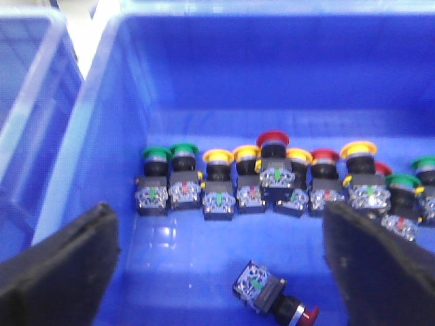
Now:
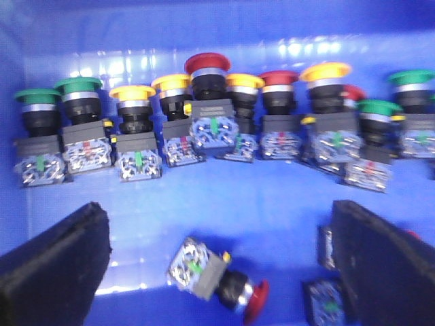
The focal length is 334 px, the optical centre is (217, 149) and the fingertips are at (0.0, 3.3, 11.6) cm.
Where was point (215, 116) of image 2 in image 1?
[278, 167]
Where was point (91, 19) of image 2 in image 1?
[194, 116]
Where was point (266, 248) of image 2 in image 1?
[315, 288]
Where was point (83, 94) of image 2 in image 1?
[186, 154]
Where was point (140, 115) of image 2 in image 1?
[222, 170]
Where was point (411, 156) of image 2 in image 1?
[432, 220]
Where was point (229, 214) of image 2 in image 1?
[283, 255]
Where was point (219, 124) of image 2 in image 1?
[281, 173]
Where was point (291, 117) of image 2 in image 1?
[334, 181]
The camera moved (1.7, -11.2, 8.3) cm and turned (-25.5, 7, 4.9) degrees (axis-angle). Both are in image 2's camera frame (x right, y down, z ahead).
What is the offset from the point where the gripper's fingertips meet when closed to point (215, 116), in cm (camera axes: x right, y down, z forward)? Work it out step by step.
Match in image 1: (278, 167)
Lens distortion: small
Corrected for the turn = (278, 167) rotated by (25.5, -7, -4.9) degrees = (234, 8)
Shift in y = 8 - 116 = -108 px
Pixels from centre = 8 - 149 = -141 px
Depth = (focal length * move down - pixels from centre * move ahead) / shift = (334 * (-11.2) - (-141) * 8.3) / (-108) = (-3740.8 - (-1170.3)) / (-108) = -2570.5 / (-108) = 23.8 cm
Right of the camera = (x - centre x) * depth / focal length = (215 - 217) * 23.8 / 334 = -0.1 cm
Down from the camera = (y - centre y) * depth / focal length = (116 - 149) * 23.8 / 334 = -2.4 cm
From the fingertips = (right, down, depth) - fingertips = (-0.1, -2.4, 23.8) - (0.0, 3.3, 11.6) = (-0.1, -5.7, 12.2) cm
Between the fingers? no
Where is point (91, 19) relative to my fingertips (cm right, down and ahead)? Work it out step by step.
Match in image 1: (194, 116)
Lens distortion: small
Corrected for the turn = (194, 116) rotated by (25.5, -7, -4.9) degrees = (134, -50)
Shift in y = -50 - 19 = -69 px
Pixels from centre = -50 - 149 = -199 px
Depth = (focal length * move down - pixels from centre * move ahead) / shift = (334 * (-11.2) - (-199) * 8.3) / (-69) = (-3740.8 - (-1651.7)) / (-69) = -2089.1 / (-69) = 30.3 cm
Right of the camera: about -11.3 cm
Down from the camera: about -11.7 cm
From the fingertips = (right, down, depth) - fingertips = (-11.3, -11.7, 30.3) - (0.0, 3.3, 11.6) = (-11.3, -15.0, 18.7) cm
Between the fingers? no
